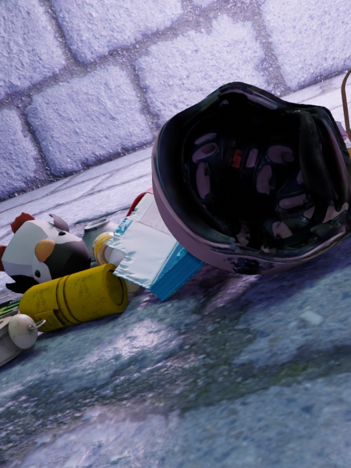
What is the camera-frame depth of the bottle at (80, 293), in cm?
83.5
